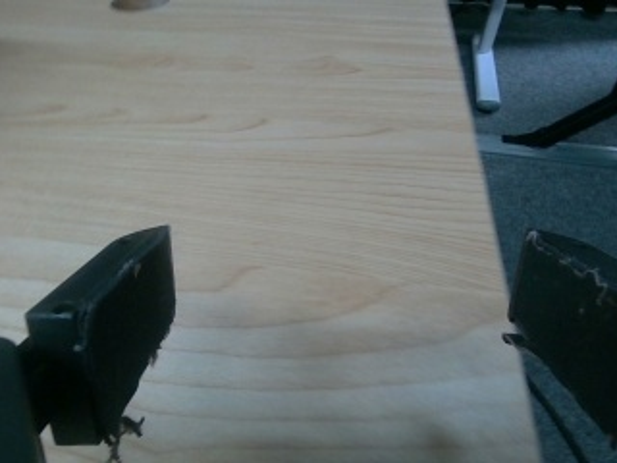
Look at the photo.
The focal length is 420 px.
Give the depth of the grey floor relative to the camera. A rough figure will do. Tell me briefly.

The camera sees the grey floor at a depth of 105 centimetres.

